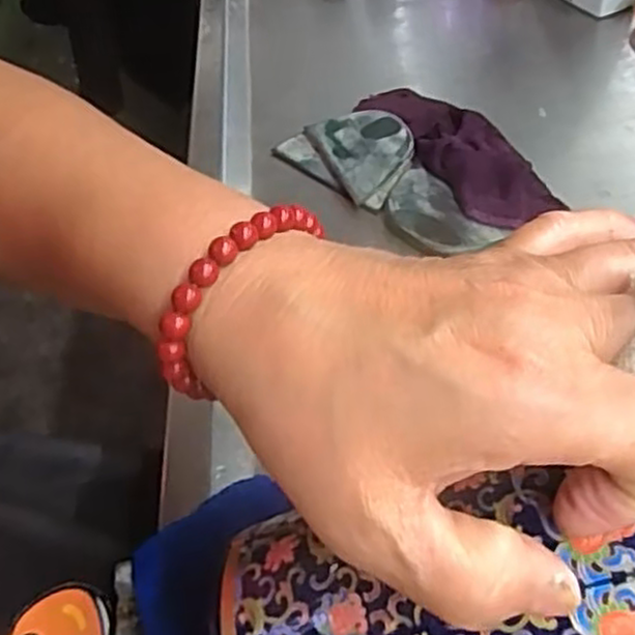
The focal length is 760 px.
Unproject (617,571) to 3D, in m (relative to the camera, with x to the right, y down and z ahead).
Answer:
(0.077, 0.063, 0.199)

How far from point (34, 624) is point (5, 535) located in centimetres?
3.6

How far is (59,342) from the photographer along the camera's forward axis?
1263 mm

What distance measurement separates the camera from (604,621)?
0.649 feet

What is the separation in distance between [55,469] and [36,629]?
0.119 meters

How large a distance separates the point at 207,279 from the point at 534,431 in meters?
0.091

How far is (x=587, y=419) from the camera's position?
17.1 centimetres

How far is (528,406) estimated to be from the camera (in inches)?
6.69

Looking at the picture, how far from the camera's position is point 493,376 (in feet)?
0.571

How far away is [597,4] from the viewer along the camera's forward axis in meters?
0.612

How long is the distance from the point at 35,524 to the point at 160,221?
152 mm

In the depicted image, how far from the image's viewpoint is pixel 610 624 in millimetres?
198

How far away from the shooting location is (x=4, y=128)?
0.873 ft

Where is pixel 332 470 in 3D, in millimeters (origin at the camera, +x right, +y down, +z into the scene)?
(4, 33, 182)

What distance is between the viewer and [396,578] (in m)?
0.183

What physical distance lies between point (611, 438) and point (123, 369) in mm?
1077

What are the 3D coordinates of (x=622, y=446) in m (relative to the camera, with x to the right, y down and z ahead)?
(0.069, 0.028, 0.172)
